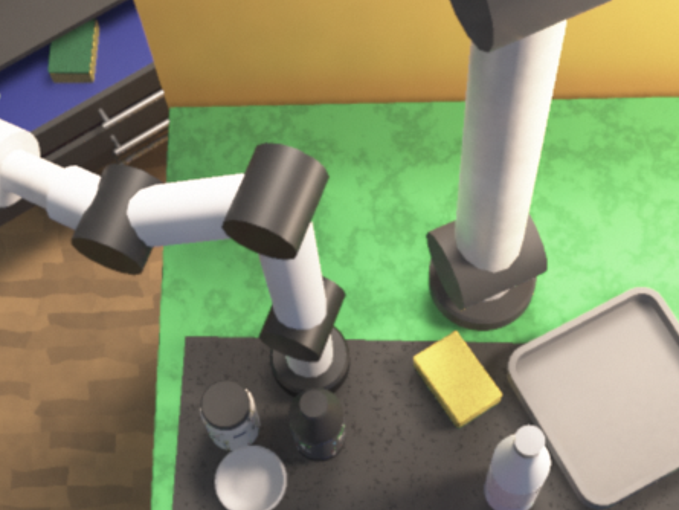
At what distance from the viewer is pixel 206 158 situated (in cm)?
174.2

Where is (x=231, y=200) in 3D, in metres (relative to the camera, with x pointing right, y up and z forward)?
(-0.094, 0.047, 1.186)

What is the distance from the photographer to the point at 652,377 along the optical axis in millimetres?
1609

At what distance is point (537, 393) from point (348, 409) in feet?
0.734

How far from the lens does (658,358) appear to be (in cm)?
161.8

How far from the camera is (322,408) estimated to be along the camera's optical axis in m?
1.463

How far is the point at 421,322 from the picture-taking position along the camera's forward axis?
164.9 centimetres

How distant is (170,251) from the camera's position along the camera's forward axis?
5.562ft

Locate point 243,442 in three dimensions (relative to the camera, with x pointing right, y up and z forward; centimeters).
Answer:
(-11.1, -21.5, 156.8)

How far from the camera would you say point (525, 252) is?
1.536 meters

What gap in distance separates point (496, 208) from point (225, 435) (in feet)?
1.340

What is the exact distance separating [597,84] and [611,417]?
451 mm

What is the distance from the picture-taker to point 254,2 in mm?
1590

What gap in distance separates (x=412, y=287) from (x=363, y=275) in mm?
62

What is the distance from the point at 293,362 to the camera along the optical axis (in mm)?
1553

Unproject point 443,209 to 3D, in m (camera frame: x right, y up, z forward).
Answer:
(0.130, 0.056, 1.704)

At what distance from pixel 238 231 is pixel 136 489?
1332 millimetres
